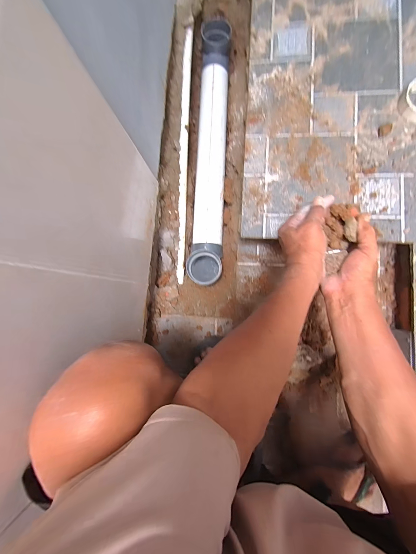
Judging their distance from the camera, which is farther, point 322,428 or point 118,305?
point 322,428

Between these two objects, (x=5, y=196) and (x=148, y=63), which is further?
(x=148, y=63)

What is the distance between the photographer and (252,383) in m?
0.252

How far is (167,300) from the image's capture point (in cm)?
65.9

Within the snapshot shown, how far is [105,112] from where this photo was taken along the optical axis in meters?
0.338

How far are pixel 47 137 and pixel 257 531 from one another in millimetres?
394

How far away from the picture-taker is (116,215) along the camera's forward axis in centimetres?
39.8

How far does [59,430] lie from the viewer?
0.204m

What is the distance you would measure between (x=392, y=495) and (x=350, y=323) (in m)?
0.196

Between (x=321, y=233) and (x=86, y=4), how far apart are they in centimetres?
44.5

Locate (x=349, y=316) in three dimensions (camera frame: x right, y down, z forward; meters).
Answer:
(0.212, 0.060, 0.360)

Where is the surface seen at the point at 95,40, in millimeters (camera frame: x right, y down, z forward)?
(-161, -339, 343)

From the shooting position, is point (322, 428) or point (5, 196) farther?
point (322, 428)

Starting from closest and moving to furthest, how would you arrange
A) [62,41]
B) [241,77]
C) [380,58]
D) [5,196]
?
[5,196], [62,41], [380,58], [241,77]

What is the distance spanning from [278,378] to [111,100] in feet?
1.618

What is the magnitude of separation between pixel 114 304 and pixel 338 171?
563 millimetres

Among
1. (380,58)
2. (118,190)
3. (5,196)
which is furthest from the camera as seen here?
(380,58)

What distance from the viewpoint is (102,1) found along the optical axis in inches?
13.31

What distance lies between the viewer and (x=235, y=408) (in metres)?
0.238

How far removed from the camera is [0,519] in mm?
214

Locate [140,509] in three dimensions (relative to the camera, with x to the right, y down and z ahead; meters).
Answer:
(-0.037, 0.128, 0.131)

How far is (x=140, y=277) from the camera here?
1.666ft

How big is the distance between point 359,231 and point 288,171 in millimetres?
264
